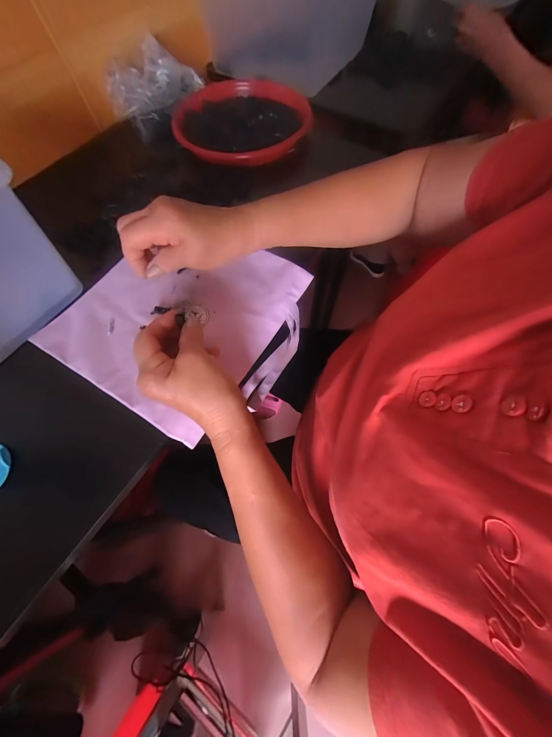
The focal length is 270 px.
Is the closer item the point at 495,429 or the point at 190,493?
the point at 495,429

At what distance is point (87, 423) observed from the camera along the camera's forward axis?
1.728 feet

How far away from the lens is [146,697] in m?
0.694

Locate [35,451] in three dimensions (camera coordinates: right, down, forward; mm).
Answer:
(-417, 145, 461)

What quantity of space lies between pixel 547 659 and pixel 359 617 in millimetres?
144

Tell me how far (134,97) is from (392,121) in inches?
21.28

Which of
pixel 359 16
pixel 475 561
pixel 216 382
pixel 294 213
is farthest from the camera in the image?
pixel 359 16

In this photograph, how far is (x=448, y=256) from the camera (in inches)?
9.42

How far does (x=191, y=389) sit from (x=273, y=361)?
0.209 metres

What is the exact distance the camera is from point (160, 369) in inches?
8.94

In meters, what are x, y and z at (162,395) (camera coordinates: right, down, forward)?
(-0.097, 0.023, 0.227)

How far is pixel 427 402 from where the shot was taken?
0.196m

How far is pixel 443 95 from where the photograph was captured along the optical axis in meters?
0.577

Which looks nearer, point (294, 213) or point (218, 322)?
point (294, 213)

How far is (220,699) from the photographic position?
530 mm

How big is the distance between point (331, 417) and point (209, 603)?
2.927 feet

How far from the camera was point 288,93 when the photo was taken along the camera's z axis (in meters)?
0.489

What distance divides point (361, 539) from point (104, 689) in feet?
3.768

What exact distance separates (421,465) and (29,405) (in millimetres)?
617

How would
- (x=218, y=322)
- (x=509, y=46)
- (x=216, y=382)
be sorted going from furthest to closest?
(x=509, y=46) → (x=218, y=322) → (x=216, y=382)

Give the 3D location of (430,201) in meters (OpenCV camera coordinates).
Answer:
(0.161, -0.173, 0.276)

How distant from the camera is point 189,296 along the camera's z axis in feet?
1.139

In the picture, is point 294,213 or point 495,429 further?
point 294,213
